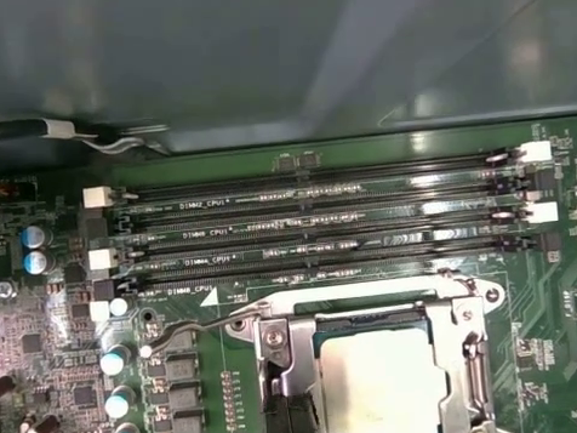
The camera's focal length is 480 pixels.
Prompt: depth from camera for pixel (x=457, y=203)
No need to be exact. Reply in plain English.
Response: From the viewpoint of this photo, pixel (x=457, y=203) is 18 centimeters away.

Prompt: Find the distance between pixel (x=119, y=151) and pixel (x=247, y=268). No need to be exact. Reply in plain English.
Response: The estimated distance from pixel (x=247, y=268) to pixel (x=119, y=151) is 6 centimeters.

Prompt: If I'm looking through this camera, how far away is pixel (x=182, y=278)? No need to be exact. Reply in plain English.
Response: The z-distance from the camera to pixel (x=182, y=278) is 17 centimeters.

Prompt: From the camera, how far is pixel (x=380, y=409)? No need to be exact. Reply in plain English.
Response: The camera is separated from pixel (x=380, y=409) by 17 centimeters.

Prompt: I'd like to know the distance between pixel (x=57, y=131) and pixel (x=457, y=203). No need to be exact. Reply in plain English.
Response: Straight-line distance, pixel (x=57, y=131) to pixel (x=457, y=203): 14 centimeters.

Prompt: Please compare pixel (x=57, y=131) and pixel (x=119, y=151) and say which is nearer to the camera. Reply in plain English.
Response: Comparing pixel (x=57, y=131) and pixel (x=119, y=151), the smaller distance from the camera belongs to pixel (x=57, y=131).

Prompt: distance from camera to pixel (x=189, y=226)? No need to be exact. Reply in plain English.
Response: The photo places pixel (x=189, y=226) at a depth of 17 centimeters.

Prompt: How far from the camera would you say pixel (x=247, y=268) is? No need to be exact. Reply in plain English.
Response: From where the picture was taken, pixel (x=247, y=268) is about 18 centimeters away.

